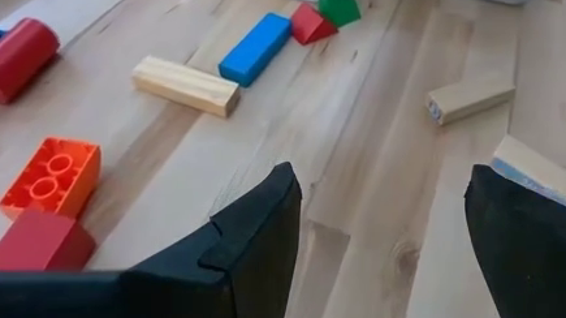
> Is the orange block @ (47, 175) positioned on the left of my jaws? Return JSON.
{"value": true}
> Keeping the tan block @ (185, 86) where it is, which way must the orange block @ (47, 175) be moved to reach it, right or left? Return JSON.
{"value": "right"}
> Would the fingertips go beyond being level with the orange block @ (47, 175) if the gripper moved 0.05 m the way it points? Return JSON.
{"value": false}
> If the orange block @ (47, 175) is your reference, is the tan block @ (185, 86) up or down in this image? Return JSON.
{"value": "up"}
